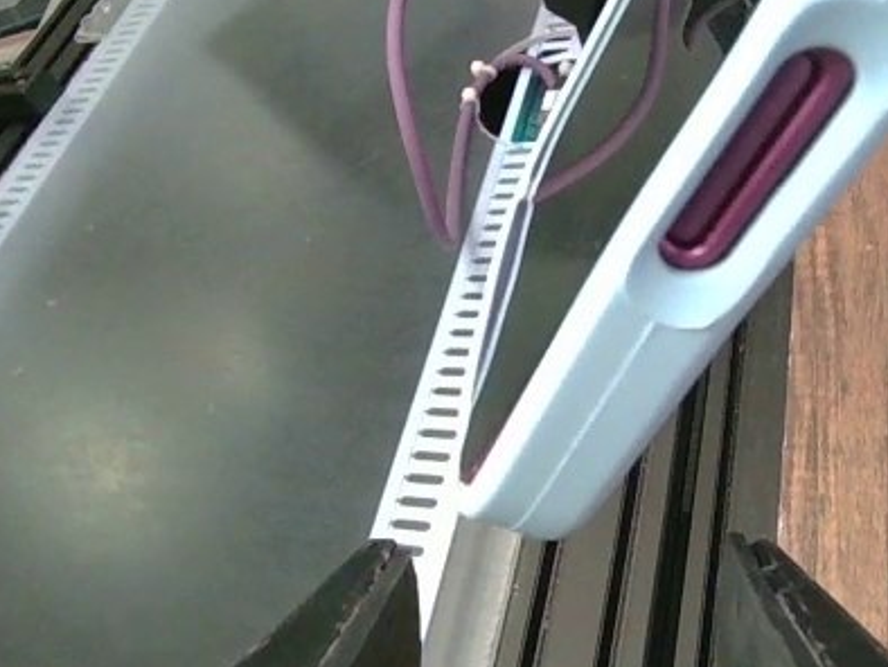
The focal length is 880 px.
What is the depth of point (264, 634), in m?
0.370
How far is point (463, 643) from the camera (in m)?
0.347
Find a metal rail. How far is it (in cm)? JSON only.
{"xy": [582, 641], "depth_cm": 33.7}
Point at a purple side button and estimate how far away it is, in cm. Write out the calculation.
Pixel: (760, 163)
Edge pixels: (679, 269), (835, 51)
Size in the image = sqrt((835 - 679)**2 + (269 - 51)**2) = 268 px
True size ~ 1.8 cm
Distance from the camera = focal length * true size / size in the image = 880 * 1.8 / 268 = 5.9 cm
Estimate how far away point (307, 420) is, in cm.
43.1
